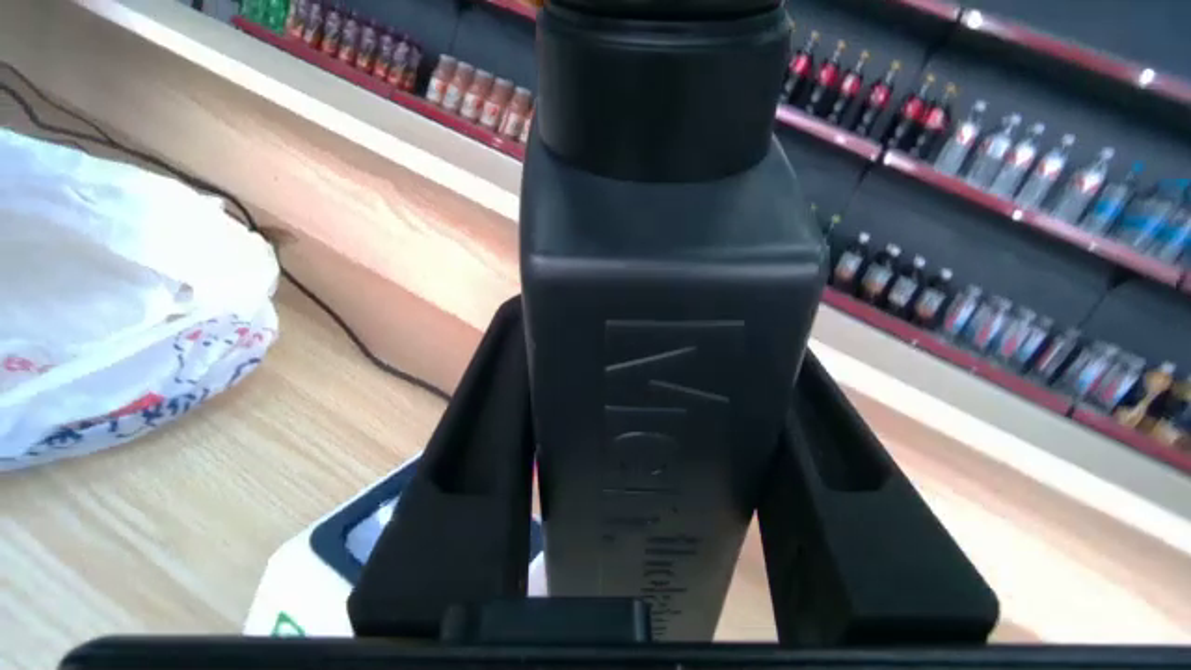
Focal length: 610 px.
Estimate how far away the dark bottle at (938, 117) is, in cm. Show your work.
True size ≈ 21.2 cm
Opposite edges: (921, 159), (953, 84)
Size in the image = √((953 − 921)² + (159 − 84)²) = 82 px
Distance from the camera = focal length × true size ÷ size in the image = 610 × 21.2 ÷ 82 = 157.7 cm
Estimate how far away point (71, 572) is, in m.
0.260
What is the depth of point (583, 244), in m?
0.067
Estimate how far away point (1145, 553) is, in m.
0.459
